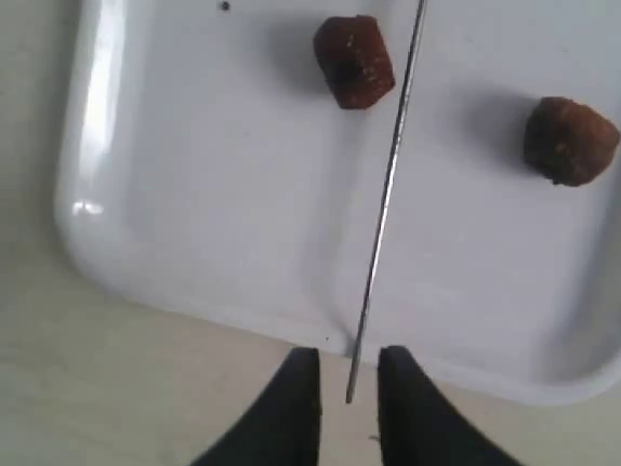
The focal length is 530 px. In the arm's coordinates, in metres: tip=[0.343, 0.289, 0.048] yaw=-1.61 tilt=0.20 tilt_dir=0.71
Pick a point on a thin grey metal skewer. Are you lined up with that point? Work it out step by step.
Thin grey metal skewer: at (414, 45)
Going straight down, the gripper lands at: (371, 300)
Gap right in the picture ≈ 0.010 m
Gap up in the picture ≈ 0.082 m
Picture right, in the arm's axes = (cos(yaw), sin(yaw)) = (cos(-1.61), sin(-1.61)) = (-0.039, -0.999)
Picture up, in the arm's axes = (-sin(yaw), cos(yaw)) = (0.999, -0.039)
Move = gap right × picture right + gap up × picture up = 0.010 × (-0.039, -0.999) + 0.082 × (0.999, -0.039) = (0.082, -0.013) m
New position = tip + move = (0.343, 0.289) + (0.082, -0.013) = (0.425, 0.276) m
Length of the move = √(0.082² + (-0.013)²) = 0.083 m
Lined up (within 0.02 m)? 0.083 ≥ 0.02, so no
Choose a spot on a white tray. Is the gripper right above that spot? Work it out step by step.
White tray: at (217, 199)
Going straight down, the gripper lands at: (371, 300)
Gap right in the picture ≈ -0.054 m
Gap up in the picture ≈ 0.032 m
Picture right, in the arm's axes = (cos(yaw), sin(yaw)) = (cos(-1.61), sin(-1.61)) = (-0.039, -0.999)
Picture up, in the arm's axes = (-sin(yaw), cos(yaw)) = (0.999, -0.039)
Move = gap right × picture right + gap up × picture up = -0.054 × (-0.039, -0.999) + 0.032 × (0.999, -0.039) = (0.034, 0.053) m
New position = tip + move = (0.343, 0.289) + (0.034, 0.053) = (0.377, 0.342) m
Length of the move = √(0.034² + 0.053²) = 0.063 m
Lined up (within 0.02 m)? 0.063 ≥ 0.02, so no
